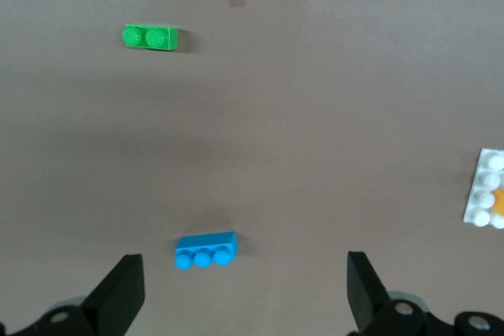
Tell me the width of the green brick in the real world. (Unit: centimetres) 3.0 cm.
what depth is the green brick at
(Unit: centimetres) 48.0 cm.
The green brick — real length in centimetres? 7.4 cm.
